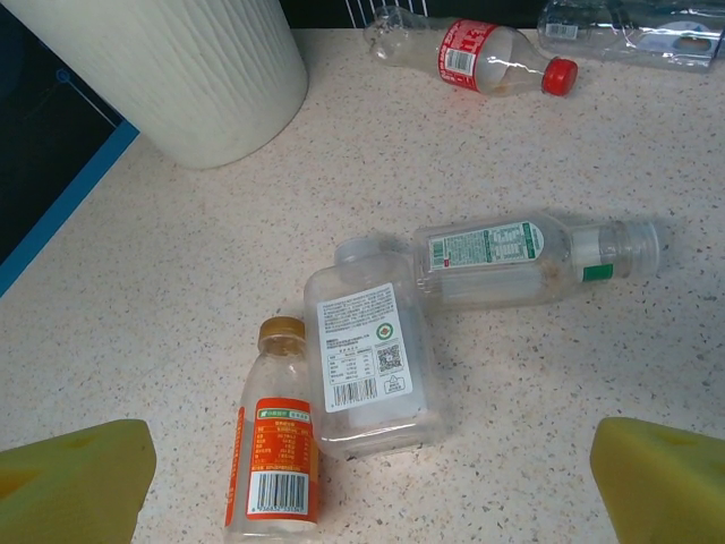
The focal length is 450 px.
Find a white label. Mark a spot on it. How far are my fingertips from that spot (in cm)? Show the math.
Where the fingertips would meet: pixel (370, 441), depth ≈ 9.3 cm
White label: pixel (366, 368), depth ≈ 29.8 cm
Ahead = object depth - fingertip depth = 29.8 - 9.3 = 20.5 cm
Right of the fingertips ≈ 0.0 cm
Down from the fingertips ≈ 2.7 cm
Total distance = √(ahead² + right² + down²) = √(20.5² + 0.0² + 2.7²) = 20.7 cm
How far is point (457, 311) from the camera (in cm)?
35.3
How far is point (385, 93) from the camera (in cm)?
51.4
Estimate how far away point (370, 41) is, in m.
0.513
